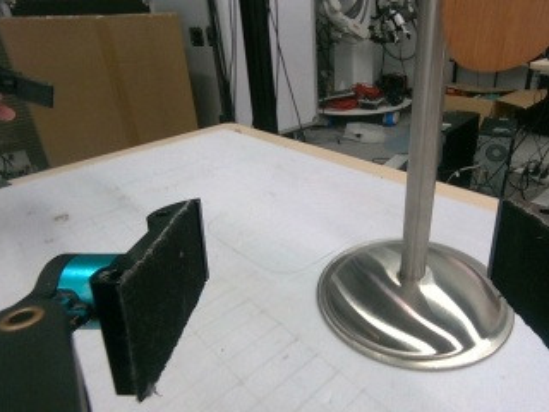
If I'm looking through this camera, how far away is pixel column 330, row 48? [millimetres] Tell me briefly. I'd say 3197 millimeters.
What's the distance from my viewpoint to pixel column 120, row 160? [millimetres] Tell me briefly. The camera is 644 millimeters from pixel column 120, row 160.
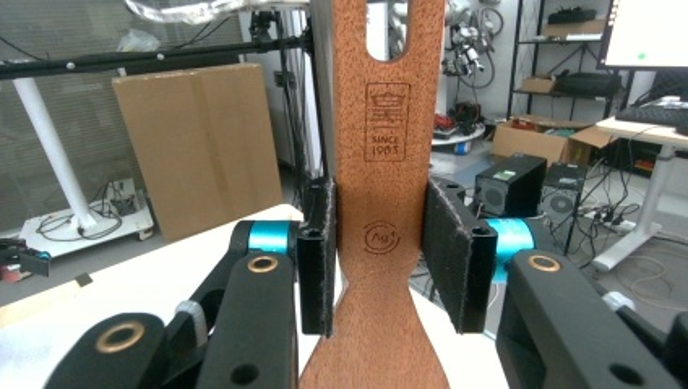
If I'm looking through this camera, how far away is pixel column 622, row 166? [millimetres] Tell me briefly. I'd say 2323 millimeters.
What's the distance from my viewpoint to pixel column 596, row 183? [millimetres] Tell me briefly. The camera is 2198 millimeters from pixel column 596, row 183.
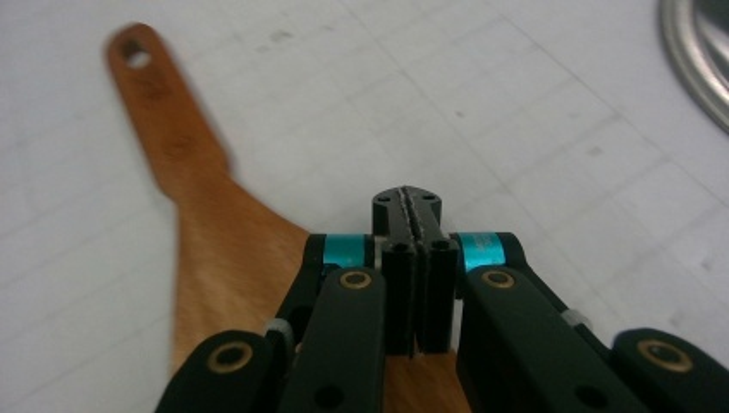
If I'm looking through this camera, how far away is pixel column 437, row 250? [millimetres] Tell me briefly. I'd say 70 millimeters.
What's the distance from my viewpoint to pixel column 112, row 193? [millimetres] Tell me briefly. The camera is 132 millimeters from pixel column 112, row 193.
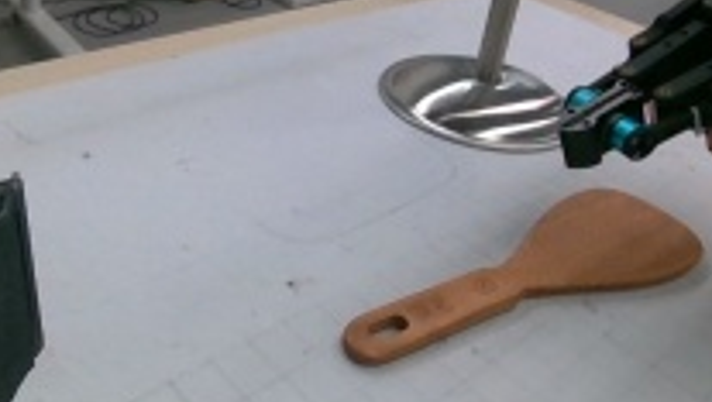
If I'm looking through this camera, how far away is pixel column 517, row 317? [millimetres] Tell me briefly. I'd say 361 millimeters.
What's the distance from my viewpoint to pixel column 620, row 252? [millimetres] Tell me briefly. The camera is 403 millimeters from pixel column 620, row 252.
